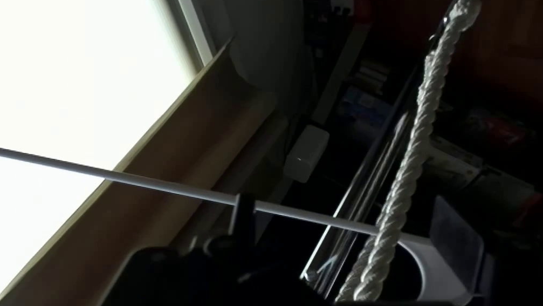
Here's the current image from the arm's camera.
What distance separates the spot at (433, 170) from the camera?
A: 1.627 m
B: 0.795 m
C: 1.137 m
A

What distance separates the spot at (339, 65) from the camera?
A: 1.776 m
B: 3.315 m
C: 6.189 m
A

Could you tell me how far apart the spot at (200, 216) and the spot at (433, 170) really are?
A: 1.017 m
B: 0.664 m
A

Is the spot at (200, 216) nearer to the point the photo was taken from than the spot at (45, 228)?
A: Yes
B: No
B

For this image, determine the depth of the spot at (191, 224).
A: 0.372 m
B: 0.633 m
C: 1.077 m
C

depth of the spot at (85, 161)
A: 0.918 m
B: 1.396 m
A

